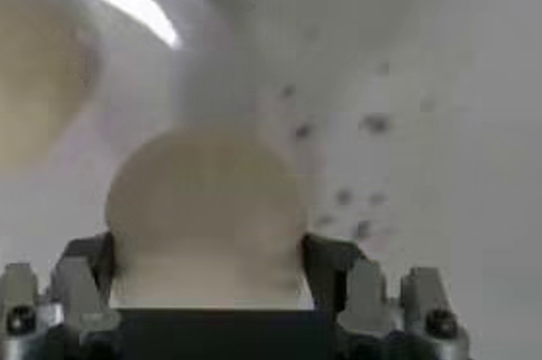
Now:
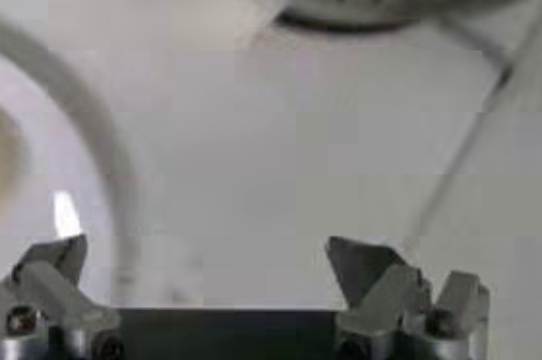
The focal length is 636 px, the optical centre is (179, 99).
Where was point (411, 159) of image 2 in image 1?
out of view
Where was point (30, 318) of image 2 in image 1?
on the gripper
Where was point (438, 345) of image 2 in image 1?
on the gripper
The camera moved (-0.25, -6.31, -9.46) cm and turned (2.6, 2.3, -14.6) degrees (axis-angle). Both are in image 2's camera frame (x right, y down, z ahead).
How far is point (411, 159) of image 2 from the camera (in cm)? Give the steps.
In image 1: out of view, so can't triangulate
Depth by eye ~ 51.8 cm
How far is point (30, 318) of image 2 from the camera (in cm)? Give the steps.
In image 1: it moves with the camera, so can't triangulate
Depth by eye ~ 14.8 cm
